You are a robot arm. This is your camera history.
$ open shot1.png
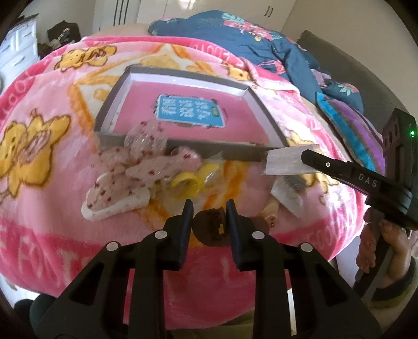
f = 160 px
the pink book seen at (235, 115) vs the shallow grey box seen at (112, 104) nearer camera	shallow grey box
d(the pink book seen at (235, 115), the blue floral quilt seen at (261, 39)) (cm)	48.0
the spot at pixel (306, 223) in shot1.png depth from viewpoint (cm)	21.8
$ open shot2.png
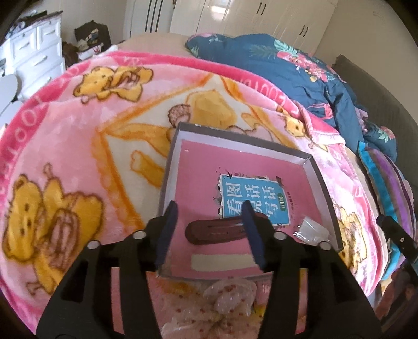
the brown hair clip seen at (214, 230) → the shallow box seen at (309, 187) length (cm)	24.9
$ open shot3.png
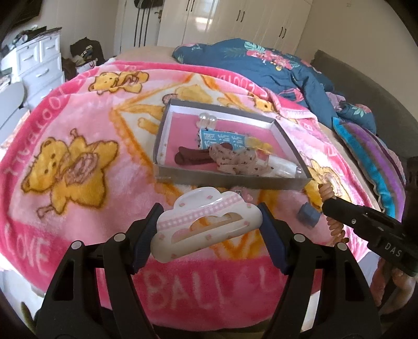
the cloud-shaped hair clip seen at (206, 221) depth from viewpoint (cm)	9.7
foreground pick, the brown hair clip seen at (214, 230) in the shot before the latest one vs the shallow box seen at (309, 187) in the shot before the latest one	brown hair clip
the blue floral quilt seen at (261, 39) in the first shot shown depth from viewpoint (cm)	49.1
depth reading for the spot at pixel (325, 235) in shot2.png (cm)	21.6
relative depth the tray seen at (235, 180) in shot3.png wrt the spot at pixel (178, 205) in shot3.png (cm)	15.2
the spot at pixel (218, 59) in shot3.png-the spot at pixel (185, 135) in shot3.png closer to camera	spot at pixel (185, 135) in shot3.png
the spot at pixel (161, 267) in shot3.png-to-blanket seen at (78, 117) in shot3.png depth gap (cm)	12.9
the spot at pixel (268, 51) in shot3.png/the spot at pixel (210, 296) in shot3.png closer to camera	spot at pixel (210, 296) in shot3.png
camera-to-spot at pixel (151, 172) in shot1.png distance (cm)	12.1
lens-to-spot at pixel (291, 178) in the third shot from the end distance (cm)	22.9
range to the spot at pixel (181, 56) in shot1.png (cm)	46.1
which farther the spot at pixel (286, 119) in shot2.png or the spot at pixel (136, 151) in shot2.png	spot at pixel (286, 119) in shot2.png
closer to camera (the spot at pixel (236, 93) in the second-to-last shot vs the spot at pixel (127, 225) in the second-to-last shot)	spot at pixel (127, 225) in the second-to-last shot
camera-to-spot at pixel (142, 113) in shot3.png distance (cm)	35.7
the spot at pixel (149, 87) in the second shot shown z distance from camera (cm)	35.7
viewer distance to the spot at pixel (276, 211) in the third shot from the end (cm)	20.5
